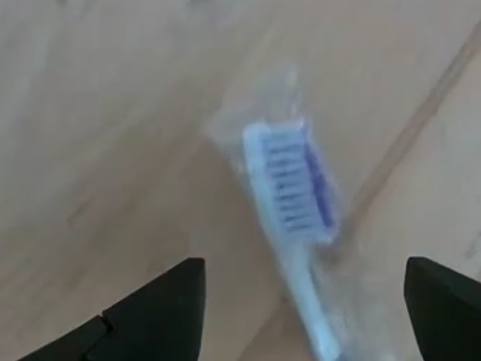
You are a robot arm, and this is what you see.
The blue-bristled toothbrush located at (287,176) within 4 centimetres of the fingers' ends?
Yes
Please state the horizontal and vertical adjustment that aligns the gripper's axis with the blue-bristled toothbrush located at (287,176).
Left by 0.4 centimetres, up by 2.1 centimetres
